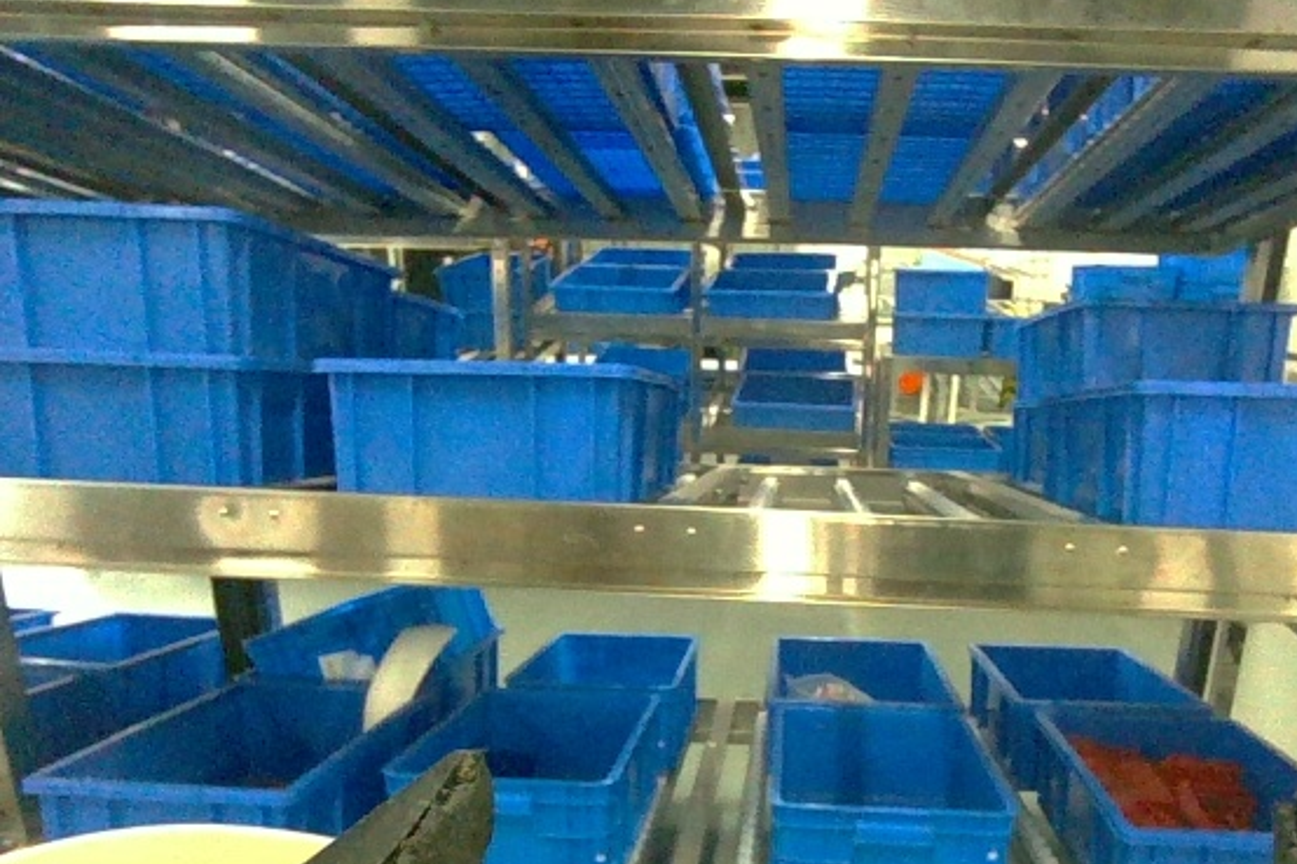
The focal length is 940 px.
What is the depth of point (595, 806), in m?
1.212
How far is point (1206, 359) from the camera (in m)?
1.281
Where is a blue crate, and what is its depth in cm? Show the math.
Location: (923, 858)
Endpoints: (771, 809), (1014, 819)
Span in the image = sqrt((1014 - 771)**2 + (819 - 809)**2) = 243 px
True span ~ 30.2 cm
Distance from the camera = focal length * true span / span in the image = 940 * 30.2 / 243 = 116.8 cm
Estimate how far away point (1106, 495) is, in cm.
110.8
